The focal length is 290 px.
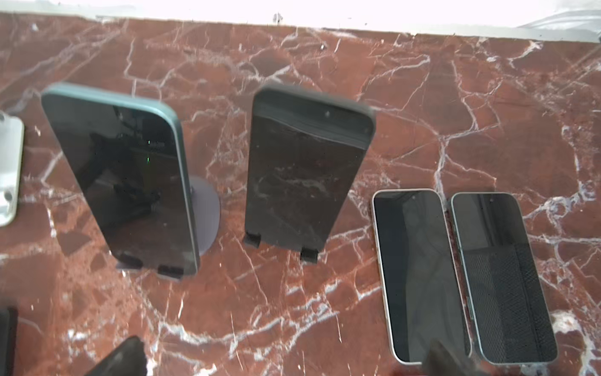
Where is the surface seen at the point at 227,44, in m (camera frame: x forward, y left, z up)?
(0.355, 0.092, 0.167)

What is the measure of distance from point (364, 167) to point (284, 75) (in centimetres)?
14.1

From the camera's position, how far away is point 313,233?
0.241 m

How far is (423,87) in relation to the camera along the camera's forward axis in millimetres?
364

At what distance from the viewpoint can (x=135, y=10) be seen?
0.369m

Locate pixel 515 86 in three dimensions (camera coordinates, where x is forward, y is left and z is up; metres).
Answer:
(0.378, -0.266, 0.119)

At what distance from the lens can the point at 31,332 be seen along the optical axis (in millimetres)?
234

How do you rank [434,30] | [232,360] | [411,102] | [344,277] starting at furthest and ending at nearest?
1. [434,30]
2. [411,102]
3. [344,277]
4. [232,360]

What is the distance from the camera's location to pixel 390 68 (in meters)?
0.368

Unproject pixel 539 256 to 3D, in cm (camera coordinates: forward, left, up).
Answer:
(30.9, -24.1, -6.5)

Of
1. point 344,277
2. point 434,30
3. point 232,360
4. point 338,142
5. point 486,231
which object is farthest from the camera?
point 434,30

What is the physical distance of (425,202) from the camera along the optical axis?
30.4cm

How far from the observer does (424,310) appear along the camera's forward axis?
0.271 m

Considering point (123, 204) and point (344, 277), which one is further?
point (344, 277)

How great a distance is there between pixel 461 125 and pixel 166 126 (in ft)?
1.093

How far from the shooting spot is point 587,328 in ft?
0.954

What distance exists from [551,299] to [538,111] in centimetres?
20.7

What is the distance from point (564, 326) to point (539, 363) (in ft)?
0.147

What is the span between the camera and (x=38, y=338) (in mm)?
233

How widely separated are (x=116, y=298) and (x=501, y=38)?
1.771ft

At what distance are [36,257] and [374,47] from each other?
0.429 meters

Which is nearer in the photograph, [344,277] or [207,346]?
[207,346]

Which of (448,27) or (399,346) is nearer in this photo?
(399,346)
